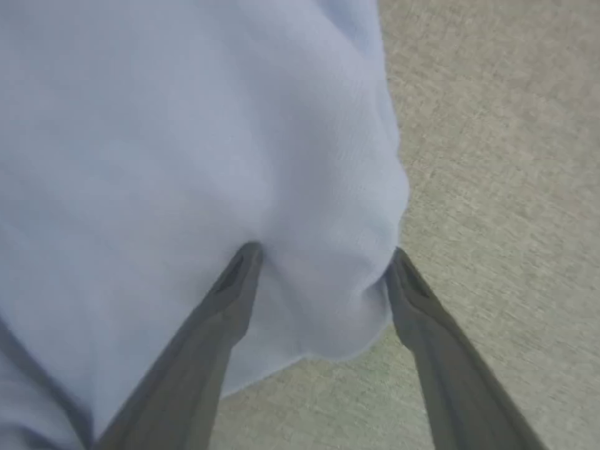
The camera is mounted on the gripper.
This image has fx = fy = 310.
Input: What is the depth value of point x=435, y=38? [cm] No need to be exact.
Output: Approx. 10 cm
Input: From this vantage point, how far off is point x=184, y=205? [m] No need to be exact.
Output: Approx. 0.10 m
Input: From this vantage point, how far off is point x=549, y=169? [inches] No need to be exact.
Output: Approx. 4 in
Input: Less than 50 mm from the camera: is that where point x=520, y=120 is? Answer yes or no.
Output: No
